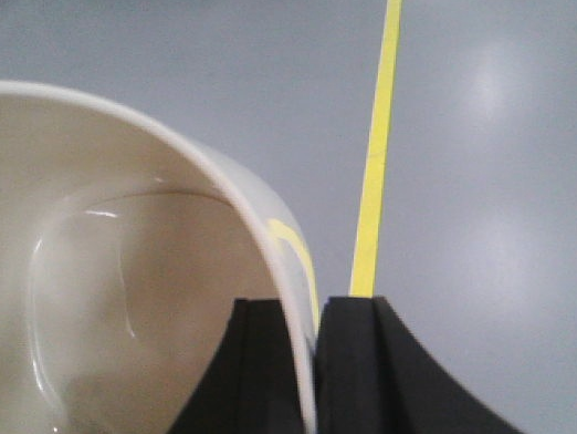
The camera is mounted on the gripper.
Who's farther from the camera here, the surface at (x=439, y=212) or the white bin at (x=101, y=274)? surface at (x=439, y=212)
The surface at (x=557, y=390) is how far from the camera? In inches, please. 42.7
What is the true 3D distance from the surface at (x=554, y=261) to the white bin at (x=101, y=274)? In inches, please. 50.1
